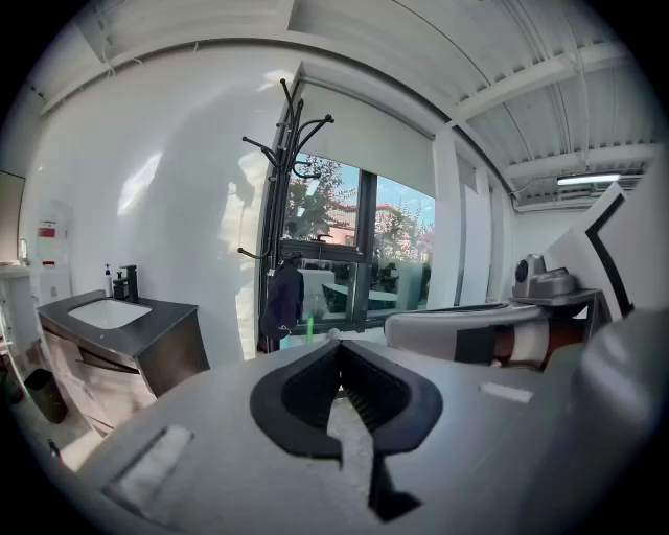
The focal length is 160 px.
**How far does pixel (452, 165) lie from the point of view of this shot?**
136.6cm

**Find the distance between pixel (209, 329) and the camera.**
65.9cm

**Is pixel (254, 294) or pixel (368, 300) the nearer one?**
Pixel (254, 294)

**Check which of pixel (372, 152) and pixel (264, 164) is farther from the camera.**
Pixel (372, 152)

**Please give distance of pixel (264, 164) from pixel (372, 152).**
90.0cm

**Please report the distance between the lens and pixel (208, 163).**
60.1cm

